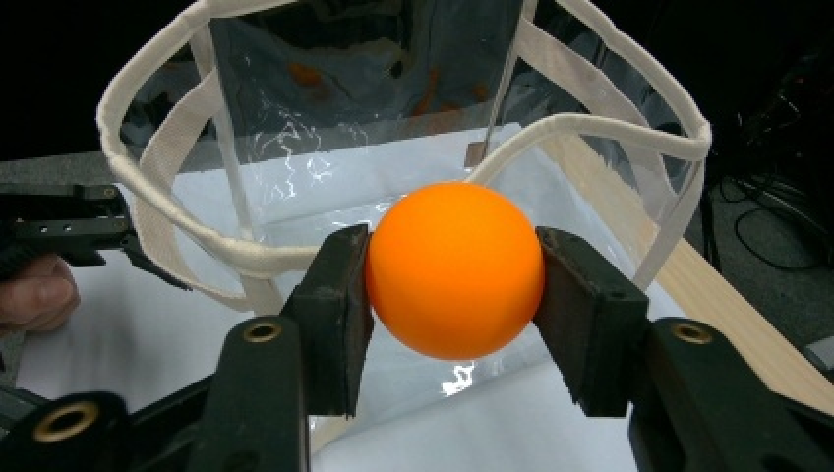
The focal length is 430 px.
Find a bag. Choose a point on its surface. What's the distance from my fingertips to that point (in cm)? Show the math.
Where the fingertips would meet: pixel (449, 268), depth ≈ 11.2 cm
Bag: pixel (294, 109), depth ≈ 35.3 cm
Forward = object depth - fingertip depth = 35.3 - 11.2 = 24.1 cm
Right of the fingertips ≈ -10.9 cm
Down from the fingertips ≈ -11.4 cm
Total distance = sqrt(forward^2 + right^2 + down^2) = sqrt(24.1^2 + (-10.9)^2 + (-11.4)^2) = 28.8 cm
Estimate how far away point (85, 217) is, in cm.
24.2
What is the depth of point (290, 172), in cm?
42.4
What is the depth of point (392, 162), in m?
0.453
